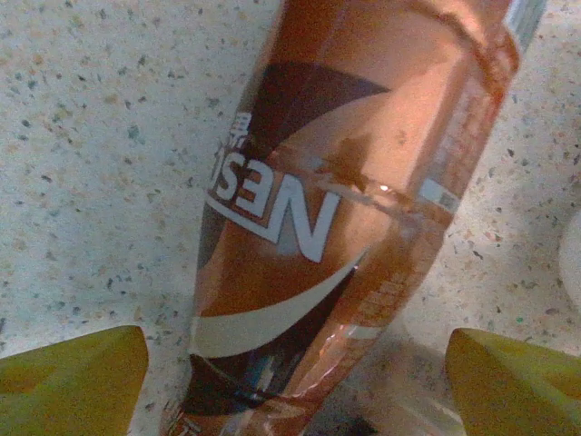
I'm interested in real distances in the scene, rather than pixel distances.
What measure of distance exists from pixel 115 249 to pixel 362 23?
0.314 ft

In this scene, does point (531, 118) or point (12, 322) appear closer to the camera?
point (12, 322)

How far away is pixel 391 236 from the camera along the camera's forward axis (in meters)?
0.065

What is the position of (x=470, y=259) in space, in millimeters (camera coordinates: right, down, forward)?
(64, 15, 124)

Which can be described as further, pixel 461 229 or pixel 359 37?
pixel 461 229

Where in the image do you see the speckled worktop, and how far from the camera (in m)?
(91, 136), 0.113 m

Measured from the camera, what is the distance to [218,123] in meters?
0.117

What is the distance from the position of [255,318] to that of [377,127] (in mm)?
43

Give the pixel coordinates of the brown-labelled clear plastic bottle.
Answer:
[345,209]

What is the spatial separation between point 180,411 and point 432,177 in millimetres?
77

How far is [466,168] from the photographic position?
0.227 ft

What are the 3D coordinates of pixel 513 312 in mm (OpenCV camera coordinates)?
(79, 34, 125)

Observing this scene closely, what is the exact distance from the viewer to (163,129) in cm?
11.5

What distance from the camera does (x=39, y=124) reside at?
111 millimetres

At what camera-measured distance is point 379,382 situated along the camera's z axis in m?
0.118

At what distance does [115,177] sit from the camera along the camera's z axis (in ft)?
0.370

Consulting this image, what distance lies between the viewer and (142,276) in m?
0.112

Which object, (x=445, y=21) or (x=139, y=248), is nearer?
(x=445, y=21)

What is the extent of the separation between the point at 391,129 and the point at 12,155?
0.380 feet
